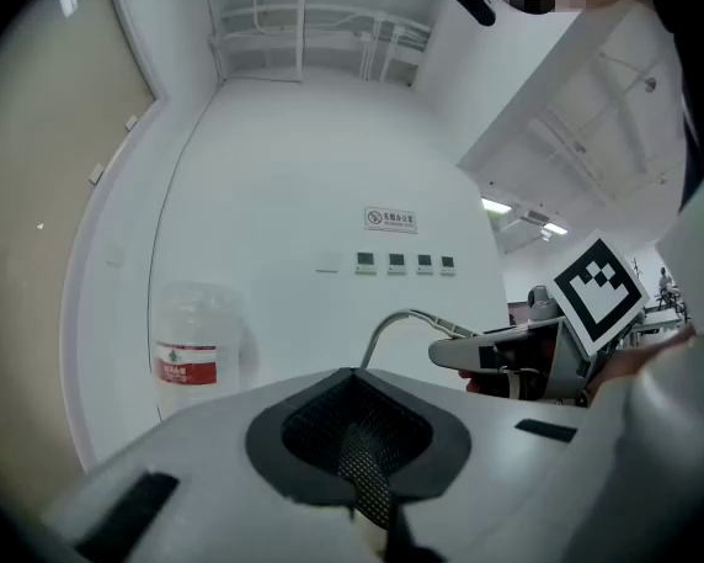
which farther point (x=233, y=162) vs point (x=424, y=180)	point (x=424, y=180)
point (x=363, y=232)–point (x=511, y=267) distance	3.939m
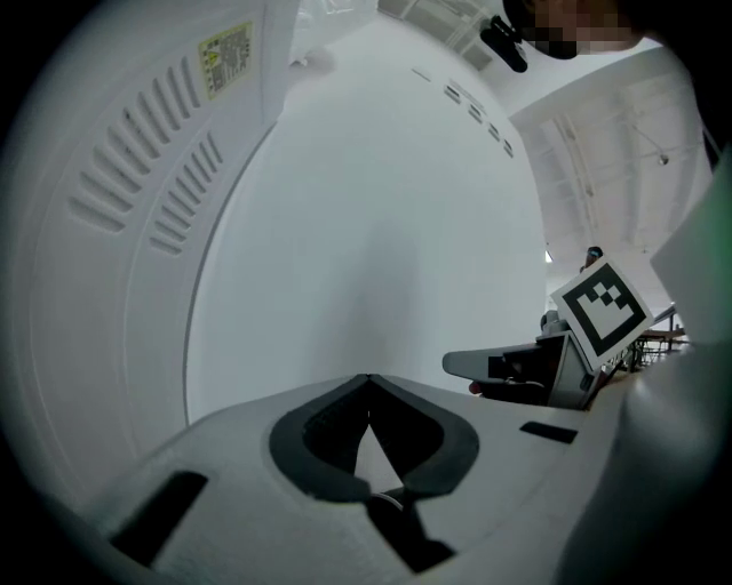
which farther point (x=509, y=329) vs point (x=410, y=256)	point (x=509, y=329)
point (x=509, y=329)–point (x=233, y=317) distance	0.684m
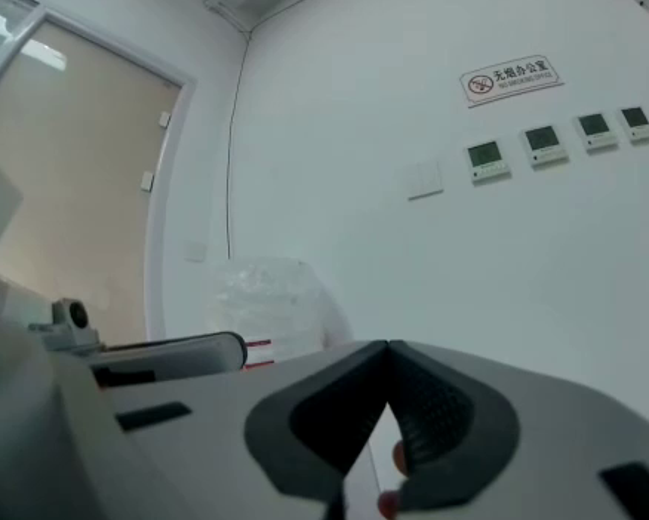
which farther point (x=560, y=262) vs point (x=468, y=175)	point (x=468, y=175)
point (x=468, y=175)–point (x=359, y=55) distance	0.608m
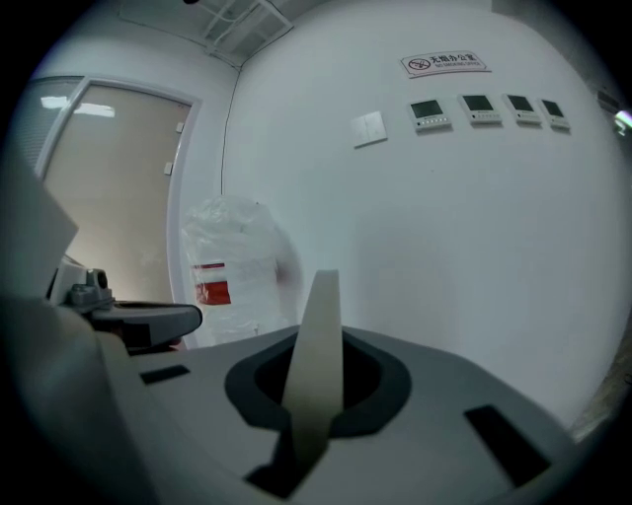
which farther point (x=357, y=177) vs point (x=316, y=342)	point (x=357, y=177)
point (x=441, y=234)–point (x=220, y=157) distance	1.166m
